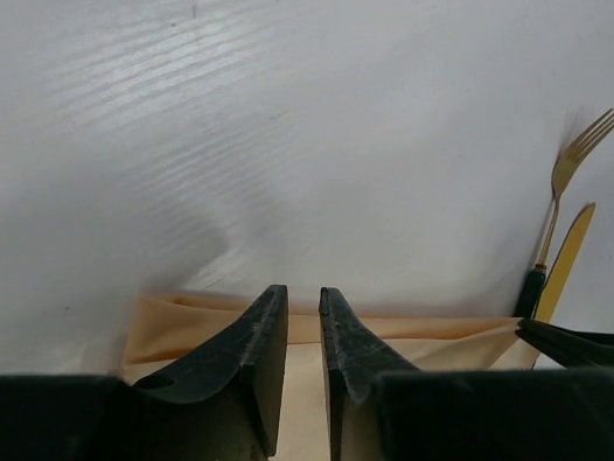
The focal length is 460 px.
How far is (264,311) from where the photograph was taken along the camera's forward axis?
116 mm

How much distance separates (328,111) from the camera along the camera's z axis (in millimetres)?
186

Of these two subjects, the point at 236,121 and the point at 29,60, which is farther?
the point at 236,121

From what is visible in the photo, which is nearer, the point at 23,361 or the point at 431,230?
the point at 23,361

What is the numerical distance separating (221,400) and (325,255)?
0.14 meters

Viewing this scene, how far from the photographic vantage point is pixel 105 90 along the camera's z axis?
0.461 feet

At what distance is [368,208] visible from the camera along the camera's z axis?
0.21m

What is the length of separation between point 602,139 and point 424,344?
0.19 metres

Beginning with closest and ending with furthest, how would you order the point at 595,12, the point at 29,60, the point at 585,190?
1. the point at 29,60
2. the point at 595,12
3. the point at 585,190

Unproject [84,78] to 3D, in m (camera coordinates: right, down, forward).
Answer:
(-0.065, -0.045, 0.137)

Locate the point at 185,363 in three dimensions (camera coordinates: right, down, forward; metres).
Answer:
(-0.023, 0.025, 0.084)

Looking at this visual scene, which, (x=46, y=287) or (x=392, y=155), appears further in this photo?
(x=392, y=155)

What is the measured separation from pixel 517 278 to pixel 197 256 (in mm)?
220

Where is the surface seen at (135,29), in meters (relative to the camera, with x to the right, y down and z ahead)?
(-0.052, -0.061, 0.142)

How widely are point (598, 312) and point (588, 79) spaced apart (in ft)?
0.67

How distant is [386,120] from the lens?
204 mm

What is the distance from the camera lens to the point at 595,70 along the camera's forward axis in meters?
0.29

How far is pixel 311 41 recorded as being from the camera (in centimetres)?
17.5

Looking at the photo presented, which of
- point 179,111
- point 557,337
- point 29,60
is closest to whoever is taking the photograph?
point 29,60

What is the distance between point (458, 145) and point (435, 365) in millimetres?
120

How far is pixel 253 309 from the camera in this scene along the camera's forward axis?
0.12m

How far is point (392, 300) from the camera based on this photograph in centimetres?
23.2

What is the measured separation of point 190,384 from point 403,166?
0.17 metres
